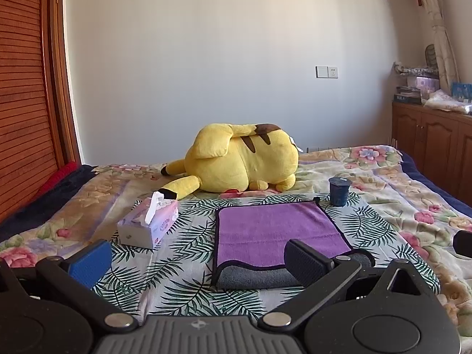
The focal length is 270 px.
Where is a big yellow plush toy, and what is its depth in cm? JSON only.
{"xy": [226, 158], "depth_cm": 82.4}
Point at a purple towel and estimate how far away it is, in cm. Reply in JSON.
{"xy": [252, 237], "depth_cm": 55.2}
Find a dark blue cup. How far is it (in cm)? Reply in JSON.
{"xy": [340, 185], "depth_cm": 62.6}
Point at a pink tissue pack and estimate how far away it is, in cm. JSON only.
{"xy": [134, 231], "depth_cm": 54.4}
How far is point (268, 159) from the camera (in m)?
0.828
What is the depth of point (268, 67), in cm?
164.0
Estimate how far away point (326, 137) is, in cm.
174.6
